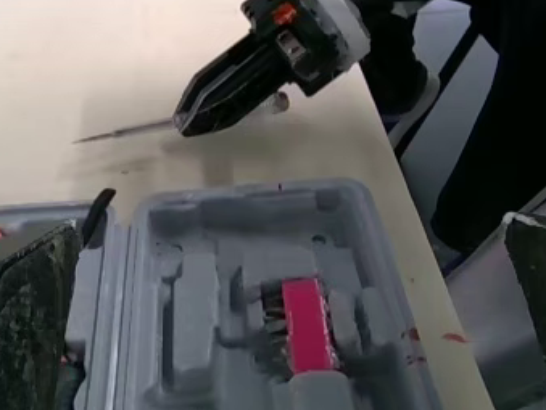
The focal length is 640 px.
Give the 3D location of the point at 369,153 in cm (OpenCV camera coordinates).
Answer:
(5.5, -2.9, 36.4)

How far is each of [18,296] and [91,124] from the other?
348 mm

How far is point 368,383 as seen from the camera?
0.251 metres

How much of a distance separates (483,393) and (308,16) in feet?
0.620

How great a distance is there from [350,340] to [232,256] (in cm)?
7.3

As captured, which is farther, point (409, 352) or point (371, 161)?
point (371, 161)

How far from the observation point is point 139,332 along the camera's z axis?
0.842 ft

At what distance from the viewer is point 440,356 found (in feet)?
0.891

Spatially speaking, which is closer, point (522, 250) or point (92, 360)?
point (522, 250)

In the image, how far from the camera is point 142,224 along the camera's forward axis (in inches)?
11.71

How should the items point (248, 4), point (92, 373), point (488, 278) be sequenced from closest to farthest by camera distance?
point (92, 373) < point (248, 4) < point (488, 278)

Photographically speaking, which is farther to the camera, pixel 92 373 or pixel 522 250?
pixel 92 373

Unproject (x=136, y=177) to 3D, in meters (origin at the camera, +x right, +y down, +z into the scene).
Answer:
(-0.079, -0.016, 0.365)

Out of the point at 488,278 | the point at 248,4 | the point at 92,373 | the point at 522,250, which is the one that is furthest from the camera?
the point at 488,278

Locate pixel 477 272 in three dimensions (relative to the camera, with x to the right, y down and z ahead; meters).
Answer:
(0.144, 0.047, 0.456)

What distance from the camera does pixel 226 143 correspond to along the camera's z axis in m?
0.379

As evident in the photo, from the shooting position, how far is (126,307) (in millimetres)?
267

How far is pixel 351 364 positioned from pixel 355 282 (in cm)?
4.2

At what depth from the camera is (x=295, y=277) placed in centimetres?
27.5

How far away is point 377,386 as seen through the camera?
249mm

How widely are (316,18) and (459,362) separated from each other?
0.174 m

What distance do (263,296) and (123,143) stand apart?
16.3cm

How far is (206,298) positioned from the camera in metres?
0.270
